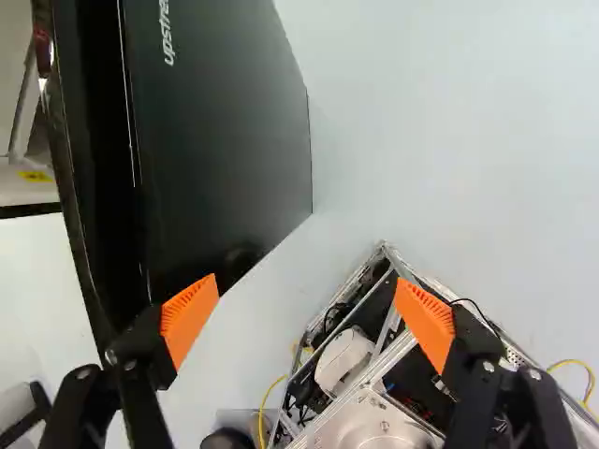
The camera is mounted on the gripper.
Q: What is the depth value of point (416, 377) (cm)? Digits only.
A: 41.2
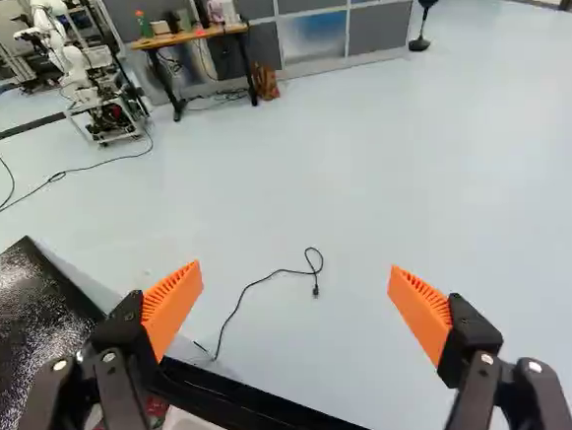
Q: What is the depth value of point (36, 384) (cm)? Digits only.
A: 9.3
